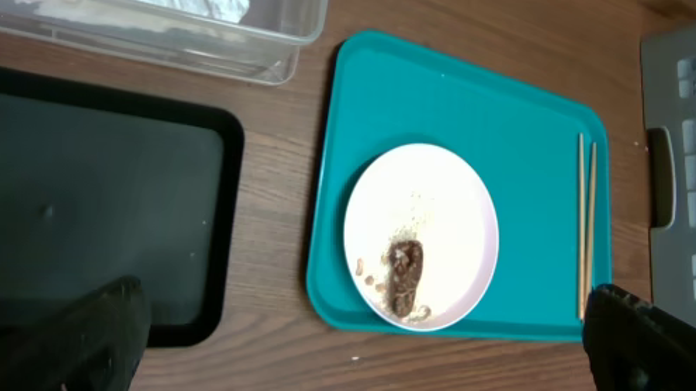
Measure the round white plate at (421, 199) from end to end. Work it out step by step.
True span ~ 18.6 cm
Opposite edges: (421, 144), (421, 329)
Span in pixels = 329 - 144 = 185 px
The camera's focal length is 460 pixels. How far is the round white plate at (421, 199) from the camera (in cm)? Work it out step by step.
Distance from the camera = focal length * true span / span in pixels = 460 * 18.6 / 185 = 46.2 cm
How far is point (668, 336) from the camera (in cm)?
7.1
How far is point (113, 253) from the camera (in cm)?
35.6
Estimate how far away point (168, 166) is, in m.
0.386
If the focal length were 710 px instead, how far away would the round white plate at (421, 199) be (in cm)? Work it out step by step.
Distance from the camera = focal length * true span / span in pixels = 710 * 18.6 / 185 = 71.4 cm
